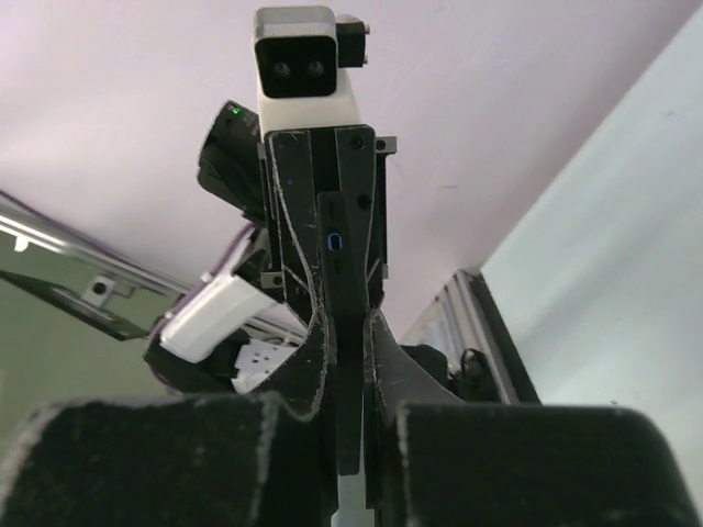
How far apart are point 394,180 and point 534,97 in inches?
9.57

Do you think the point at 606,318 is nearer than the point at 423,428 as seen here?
No

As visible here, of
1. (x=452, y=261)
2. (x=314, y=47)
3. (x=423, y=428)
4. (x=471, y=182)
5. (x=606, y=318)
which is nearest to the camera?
(x=423, y=428)

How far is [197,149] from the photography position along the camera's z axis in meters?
0.684

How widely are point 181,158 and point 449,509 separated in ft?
2.450

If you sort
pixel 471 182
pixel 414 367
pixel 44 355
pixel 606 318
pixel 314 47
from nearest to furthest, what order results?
pixel 414 367
pixel 314 47
pixel 606 318
pixel 471 182
pixel 44 355

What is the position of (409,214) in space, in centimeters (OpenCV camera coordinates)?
(9.2, -9.0, 74.7)

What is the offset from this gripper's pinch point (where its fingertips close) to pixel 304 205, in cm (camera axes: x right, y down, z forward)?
(-2.6, -4.8, 7.5)

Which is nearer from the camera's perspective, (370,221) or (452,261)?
(370,221)

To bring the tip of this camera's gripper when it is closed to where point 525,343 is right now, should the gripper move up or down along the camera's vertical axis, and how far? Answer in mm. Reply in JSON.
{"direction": "down", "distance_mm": 84}

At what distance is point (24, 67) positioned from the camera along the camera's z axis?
0.619m

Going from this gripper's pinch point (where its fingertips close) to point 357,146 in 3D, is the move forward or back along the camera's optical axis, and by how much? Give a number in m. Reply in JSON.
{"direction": "forward", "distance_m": 0.082}

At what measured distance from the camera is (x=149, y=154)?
68.8 cm

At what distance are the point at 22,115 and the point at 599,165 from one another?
855 mm

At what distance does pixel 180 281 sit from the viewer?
826mm

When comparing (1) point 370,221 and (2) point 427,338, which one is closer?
(1) point 370,221

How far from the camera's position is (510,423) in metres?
0.033

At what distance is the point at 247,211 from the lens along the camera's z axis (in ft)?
1.116

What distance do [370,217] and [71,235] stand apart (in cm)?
75.5

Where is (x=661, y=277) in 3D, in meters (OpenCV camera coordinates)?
(0.303, 0.011, 0.421)

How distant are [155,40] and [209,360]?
45.4cm

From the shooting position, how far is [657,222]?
0.454m

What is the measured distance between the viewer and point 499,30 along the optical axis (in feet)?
1.944

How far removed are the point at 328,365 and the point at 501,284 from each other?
0.624 meters

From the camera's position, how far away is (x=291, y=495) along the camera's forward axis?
0.136ft

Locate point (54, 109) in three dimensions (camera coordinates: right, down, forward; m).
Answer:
(-0.463, -0.241, 0.651)

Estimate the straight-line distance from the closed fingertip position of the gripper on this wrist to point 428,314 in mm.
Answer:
709
